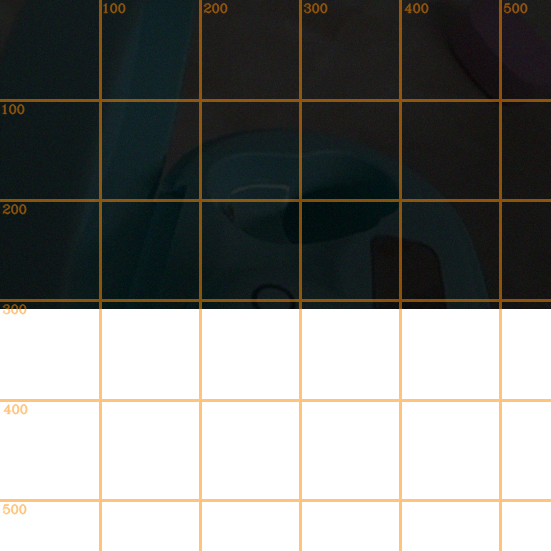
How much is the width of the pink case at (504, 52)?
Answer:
About 59 millimeters.
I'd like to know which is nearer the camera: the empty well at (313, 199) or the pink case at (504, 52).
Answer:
The empty well.
